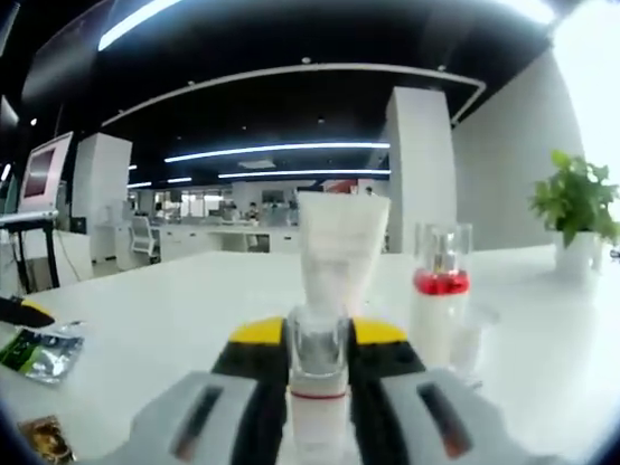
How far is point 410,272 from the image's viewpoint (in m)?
0.657

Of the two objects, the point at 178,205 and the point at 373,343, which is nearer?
the point at 373,343

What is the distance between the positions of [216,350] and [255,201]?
4.534m

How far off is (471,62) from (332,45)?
1683mm

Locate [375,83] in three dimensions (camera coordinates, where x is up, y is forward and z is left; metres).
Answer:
(1.912, 2.492, -0.836)

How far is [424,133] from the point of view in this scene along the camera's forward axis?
2.380 metres

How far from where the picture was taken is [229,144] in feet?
14.798

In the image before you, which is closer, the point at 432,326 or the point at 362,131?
the point at 432,326

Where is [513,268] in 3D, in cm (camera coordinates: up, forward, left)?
(-13.1, 53.8, -64.8)

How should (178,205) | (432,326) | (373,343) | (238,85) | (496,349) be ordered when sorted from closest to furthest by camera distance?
(373,343)
(432,326)
(496,349)
(238,85)
(178,205)

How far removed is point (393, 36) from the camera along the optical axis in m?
1.649

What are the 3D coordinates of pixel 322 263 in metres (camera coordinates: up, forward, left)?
(-0.019, 0.146, -0.008)

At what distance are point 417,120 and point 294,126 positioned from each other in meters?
2.307

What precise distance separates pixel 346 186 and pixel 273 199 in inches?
58.68

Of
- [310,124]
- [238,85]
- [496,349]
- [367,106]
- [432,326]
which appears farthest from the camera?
[310,124]

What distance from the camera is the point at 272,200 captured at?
4581 mm

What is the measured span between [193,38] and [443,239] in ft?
9.304

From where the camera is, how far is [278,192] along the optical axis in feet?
14.957

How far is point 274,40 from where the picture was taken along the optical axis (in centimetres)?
183.3

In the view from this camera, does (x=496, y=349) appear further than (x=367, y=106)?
No

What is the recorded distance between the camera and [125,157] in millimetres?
3529

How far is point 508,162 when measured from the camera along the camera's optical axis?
1.895 m

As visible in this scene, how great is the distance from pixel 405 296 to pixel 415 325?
13.43 inches
